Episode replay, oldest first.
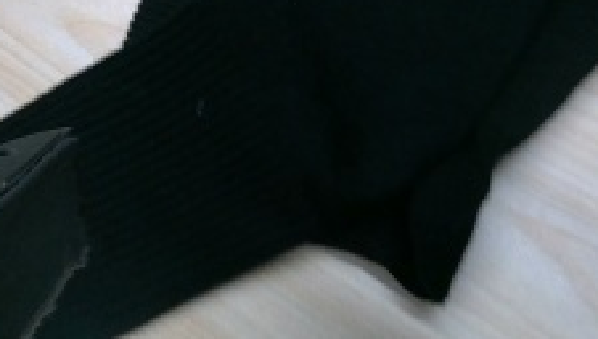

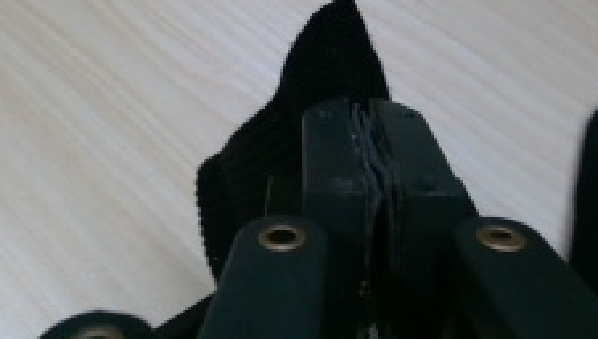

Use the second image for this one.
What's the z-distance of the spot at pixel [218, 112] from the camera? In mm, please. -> About 293 mm.
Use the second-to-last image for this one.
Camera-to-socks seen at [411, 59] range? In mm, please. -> About 182 mm.
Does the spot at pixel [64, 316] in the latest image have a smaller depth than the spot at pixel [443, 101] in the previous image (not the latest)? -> No.
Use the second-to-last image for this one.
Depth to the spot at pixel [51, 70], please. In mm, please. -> About 189 mm.
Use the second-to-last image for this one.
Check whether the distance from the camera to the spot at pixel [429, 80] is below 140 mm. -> No.
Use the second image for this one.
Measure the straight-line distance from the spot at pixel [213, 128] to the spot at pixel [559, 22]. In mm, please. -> About 193 mm.
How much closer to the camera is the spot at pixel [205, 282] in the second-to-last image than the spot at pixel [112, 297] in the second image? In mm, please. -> 102 mm.
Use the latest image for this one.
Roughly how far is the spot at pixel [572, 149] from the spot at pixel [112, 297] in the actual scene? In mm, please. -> About 225 mm.
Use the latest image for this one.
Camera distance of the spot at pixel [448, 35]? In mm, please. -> About 302 mm.
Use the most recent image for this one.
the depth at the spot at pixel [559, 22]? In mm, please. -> About 301 mm.
